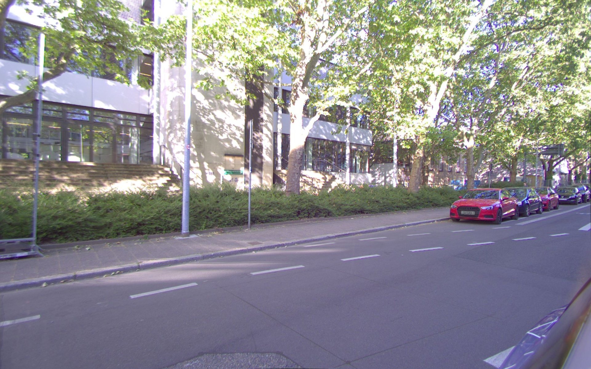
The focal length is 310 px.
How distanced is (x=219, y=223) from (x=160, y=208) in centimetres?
167

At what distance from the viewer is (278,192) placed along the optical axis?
11905 mm

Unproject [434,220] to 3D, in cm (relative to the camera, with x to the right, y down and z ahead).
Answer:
(605, 162, 1292)

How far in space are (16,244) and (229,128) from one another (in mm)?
13022

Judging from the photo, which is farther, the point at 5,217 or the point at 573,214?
the point at 573,214

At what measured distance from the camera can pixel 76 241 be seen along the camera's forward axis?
261 inches

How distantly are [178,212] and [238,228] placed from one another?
1741 mm

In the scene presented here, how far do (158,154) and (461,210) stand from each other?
14.8m

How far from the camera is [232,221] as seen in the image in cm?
909

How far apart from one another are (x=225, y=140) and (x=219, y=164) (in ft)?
4.44

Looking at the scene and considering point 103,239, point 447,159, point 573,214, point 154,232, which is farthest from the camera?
point 447,159

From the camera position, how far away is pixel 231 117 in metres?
18.0

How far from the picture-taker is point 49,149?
1663cm

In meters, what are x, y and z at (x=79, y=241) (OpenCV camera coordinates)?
(-4.63, 1.27, 6.66)

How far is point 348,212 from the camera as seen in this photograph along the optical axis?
12.5 meters

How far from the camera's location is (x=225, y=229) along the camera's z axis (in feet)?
28.9

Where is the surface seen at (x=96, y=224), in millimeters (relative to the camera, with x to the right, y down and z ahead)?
(-4522, 962, 7096)

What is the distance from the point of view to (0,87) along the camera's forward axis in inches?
597

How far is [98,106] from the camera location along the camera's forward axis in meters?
17.8

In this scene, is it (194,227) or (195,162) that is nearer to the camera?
(194,227)

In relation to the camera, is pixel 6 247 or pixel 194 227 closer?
pixel 6 247

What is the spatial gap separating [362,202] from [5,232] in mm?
11585

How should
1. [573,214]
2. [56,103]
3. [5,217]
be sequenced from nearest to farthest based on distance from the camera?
[5,217] < [573,214] < [56,103]
